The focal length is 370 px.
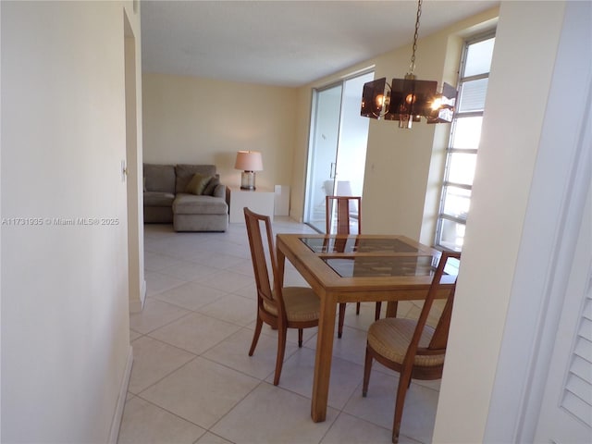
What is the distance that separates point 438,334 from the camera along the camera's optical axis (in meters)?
1.67

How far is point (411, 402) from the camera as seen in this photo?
204cm

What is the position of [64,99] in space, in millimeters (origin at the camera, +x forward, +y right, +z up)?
(920, -576, 305)

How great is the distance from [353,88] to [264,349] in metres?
4.16

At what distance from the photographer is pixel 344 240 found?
268 cm

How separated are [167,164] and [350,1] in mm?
4695

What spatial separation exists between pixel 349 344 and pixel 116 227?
1.73 m

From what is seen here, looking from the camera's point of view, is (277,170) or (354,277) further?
(277,170)

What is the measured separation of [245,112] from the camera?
267 inches

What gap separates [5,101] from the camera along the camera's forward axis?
2.10 feet

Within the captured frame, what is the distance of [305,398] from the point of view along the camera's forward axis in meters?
2.01

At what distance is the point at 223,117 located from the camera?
668 centimetres

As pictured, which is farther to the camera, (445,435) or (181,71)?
(181,71)

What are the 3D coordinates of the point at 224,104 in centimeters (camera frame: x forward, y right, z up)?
(664, -129, 210)

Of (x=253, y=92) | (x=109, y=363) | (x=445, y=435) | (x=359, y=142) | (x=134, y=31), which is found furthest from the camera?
(x=253, y=92)

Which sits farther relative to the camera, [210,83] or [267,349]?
[210,83]

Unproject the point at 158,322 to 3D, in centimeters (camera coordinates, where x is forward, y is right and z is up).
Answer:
(275, -102, -75)

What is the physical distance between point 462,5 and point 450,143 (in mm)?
1137

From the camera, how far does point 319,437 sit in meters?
1.75

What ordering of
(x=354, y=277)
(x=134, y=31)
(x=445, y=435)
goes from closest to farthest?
(x=445, y=435) → (x=354, y=277) → (x=134, y=31)

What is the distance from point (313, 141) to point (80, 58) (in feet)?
17.9

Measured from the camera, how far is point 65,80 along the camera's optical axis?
92cm

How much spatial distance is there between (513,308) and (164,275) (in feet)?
11.3
